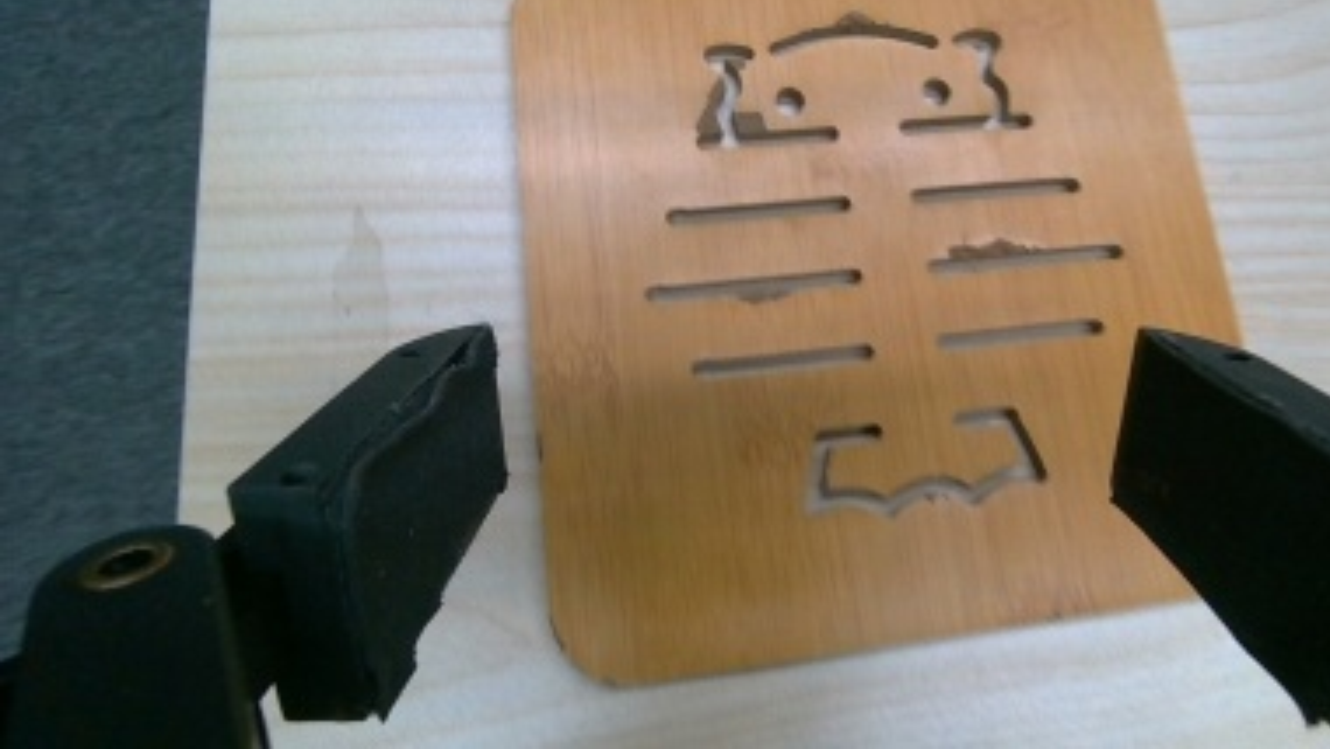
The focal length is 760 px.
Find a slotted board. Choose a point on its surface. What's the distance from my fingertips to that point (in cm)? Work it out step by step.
Where the fingertips would meet: pixel (807, 379), depth ≈ 11.4 cm
Slotted board: pixel (848, 281), depth ≈ 15.2 cm
Ahead = object depth − fingertip depth = 15.2 − 11.4 = 3.8 cm
Right of the fingertips ≈ 1.2 cm
Down from the fingertips ≈ -1.7 cm
Straight-line distance = √(ahead² + right² + down²) = √(3.8² + 1.2² + (-1.7)²) = 4.3 cm
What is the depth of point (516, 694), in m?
0.131
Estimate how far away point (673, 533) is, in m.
0.138
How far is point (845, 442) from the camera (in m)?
0.145
